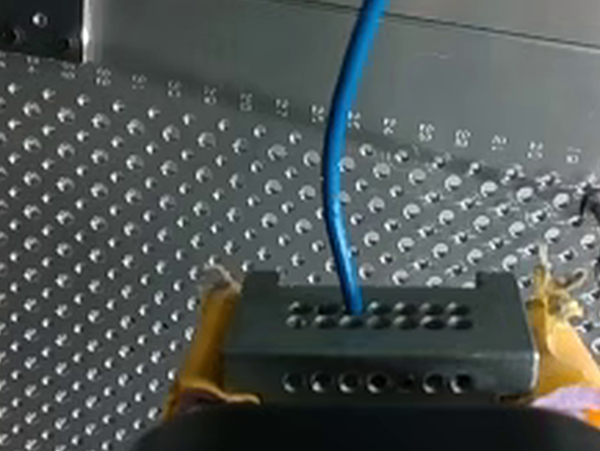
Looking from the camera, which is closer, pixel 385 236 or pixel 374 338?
pixel 374 338

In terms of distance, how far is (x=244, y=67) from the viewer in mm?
456

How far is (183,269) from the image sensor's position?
19.63 inches

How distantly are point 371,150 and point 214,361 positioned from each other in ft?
1.146

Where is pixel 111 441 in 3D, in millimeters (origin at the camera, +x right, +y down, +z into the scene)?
(-121, 140, 544)

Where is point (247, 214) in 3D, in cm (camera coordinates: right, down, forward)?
(-3.0, -0.6, 48.1)

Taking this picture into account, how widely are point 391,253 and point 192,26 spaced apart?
0.537ft

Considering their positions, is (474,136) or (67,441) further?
(67,441)

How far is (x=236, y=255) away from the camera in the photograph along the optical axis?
19.27 inches

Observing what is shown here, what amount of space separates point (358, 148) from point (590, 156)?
125mm

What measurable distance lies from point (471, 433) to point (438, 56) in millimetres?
373

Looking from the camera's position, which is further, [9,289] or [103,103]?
[9,289]

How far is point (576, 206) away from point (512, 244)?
41 millimetres

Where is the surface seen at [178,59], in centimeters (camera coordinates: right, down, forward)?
(-6.5, -8.9, 46.2)

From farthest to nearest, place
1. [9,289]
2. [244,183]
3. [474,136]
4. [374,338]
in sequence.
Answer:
[9,289]
[244,183]
[474,136]
[374,338]

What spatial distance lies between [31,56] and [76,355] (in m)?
0.183

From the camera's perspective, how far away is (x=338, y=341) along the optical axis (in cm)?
11.3

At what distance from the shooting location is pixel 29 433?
554 mm

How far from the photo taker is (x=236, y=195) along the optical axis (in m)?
0.478

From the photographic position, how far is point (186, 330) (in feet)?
1.677

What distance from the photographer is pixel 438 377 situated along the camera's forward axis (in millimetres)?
111

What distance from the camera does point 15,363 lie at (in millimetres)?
540

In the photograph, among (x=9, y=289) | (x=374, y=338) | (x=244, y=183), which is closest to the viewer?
(x=374, y=338)
